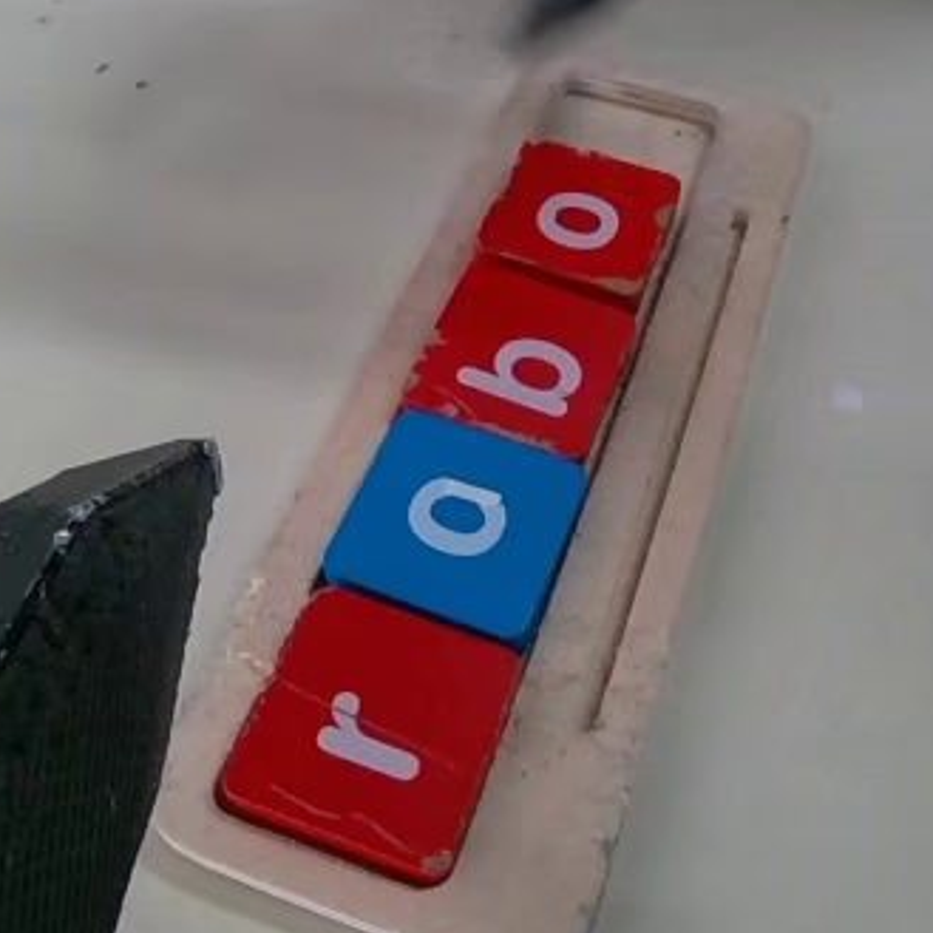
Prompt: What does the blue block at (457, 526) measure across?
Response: Around 3.2 centimetres across.

